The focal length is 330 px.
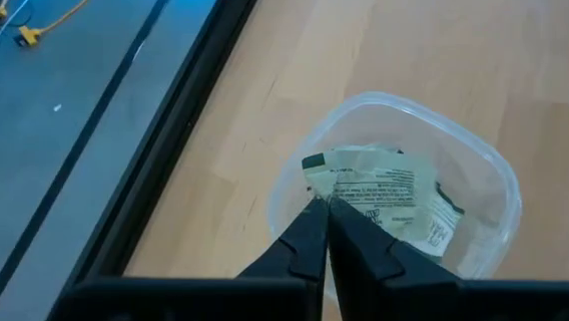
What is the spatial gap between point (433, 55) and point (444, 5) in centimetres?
4.1

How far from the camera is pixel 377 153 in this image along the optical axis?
0.113 meters

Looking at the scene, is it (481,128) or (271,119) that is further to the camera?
(271,119)

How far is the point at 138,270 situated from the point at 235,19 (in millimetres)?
189

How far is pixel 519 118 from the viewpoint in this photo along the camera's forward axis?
0.168m

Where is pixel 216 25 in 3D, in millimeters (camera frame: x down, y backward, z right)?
(-101, -244, -51)

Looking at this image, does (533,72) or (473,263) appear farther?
(533,72)

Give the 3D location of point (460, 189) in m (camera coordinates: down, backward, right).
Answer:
(0.014, -0.158, 0.088)

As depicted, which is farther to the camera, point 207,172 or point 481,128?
point 207,172

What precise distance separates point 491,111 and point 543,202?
2.12 inches

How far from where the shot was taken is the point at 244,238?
7.57 inches

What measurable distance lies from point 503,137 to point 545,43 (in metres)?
0.066

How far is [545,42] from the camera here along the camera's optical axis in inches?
7.02

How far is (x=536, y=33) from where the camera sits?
0.597ft

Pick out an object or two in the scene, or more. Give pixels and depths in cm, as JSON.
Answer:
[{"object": "pale packet", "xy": [382, 188], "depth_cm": 11.4}, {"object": "bin", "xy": [501, 201], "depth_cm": 15.2}]

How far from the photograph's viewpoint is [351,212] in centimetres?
9.2

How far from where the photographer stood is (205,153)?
0.222 m

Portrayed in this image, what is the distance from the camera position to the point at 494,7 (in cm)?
19.6
